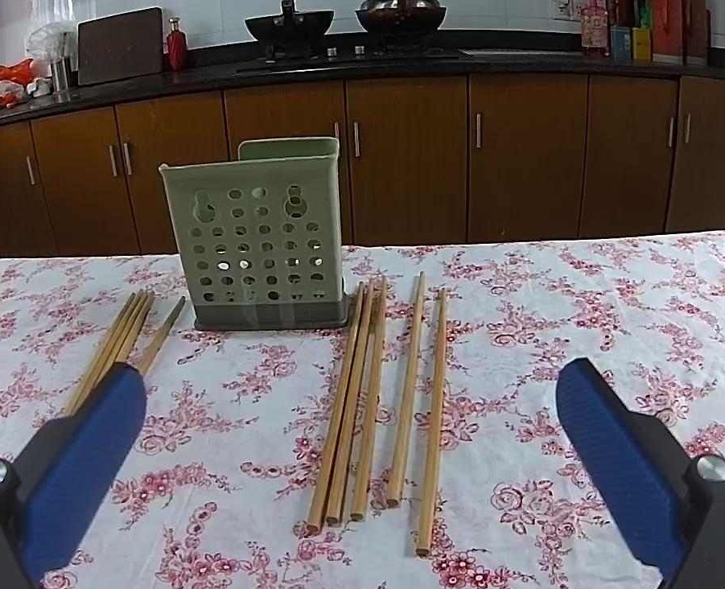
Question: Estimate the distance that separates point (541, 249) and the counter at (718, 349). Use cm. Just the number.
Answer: 24

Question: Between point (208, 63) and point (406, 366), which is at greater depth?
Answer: point (208, 63)

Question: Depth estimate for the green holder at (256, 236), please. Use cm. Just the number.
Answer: 37

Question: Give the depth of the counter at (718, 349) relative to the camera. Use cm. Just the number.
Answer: 33

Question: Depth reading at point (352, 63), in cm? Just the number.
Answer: 141

